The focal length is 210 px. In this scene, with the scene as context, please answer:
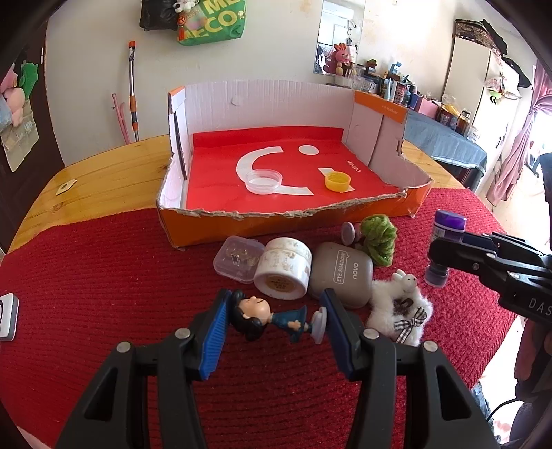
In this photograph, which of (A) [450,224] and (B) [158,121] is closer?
(A) [450,224]

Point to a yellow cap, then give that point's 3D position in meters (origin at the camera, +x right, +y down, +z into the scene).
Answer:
(338,181), at (0.077, -0.071, 0.246)

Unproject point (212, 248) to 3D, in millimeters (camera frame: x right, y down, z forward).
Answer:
(-54, 8, 173)

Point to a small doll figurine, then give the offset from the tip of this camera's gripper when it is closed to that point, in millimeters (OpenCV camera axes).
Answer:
(272, 319), offset (-2, 7, -27)

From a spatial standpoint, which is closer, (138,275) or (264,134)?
(138,275)

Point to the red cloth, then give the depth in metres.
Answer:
(103, 294), 0.130 metres

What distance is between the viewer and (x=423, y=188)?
0.17 metres

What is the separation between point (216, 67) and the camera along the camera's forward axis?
835 mm

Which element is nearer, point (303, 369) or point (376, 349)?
point (376, 349)

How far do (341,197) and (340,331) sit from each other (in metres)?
0.17

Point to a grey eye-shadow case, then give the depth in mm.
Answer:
(341, 272), 142 mm

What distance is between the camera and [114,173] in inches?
10.39

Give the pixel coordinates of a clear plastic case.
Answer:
(238, 259)

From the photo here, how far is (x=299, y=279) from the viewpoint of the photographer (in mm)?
125

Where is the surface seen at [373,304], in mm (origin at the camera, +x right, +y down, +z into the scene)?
(71, 47, 137)

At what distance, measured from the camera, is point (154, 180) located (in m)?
0.25

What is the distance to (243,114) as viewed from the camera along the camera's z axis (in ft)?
0.93

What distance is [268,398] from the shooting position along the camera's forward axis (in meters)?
0.10

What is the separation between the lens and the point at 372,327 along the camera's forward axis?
0.12m

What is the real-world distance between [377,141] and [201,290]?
11.95 inches

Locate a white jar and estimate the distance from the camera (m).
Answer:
[284, 271], 0.123 m

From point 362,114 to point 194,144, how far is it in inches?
10.84

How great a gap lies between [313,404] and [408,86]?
1.63 metres
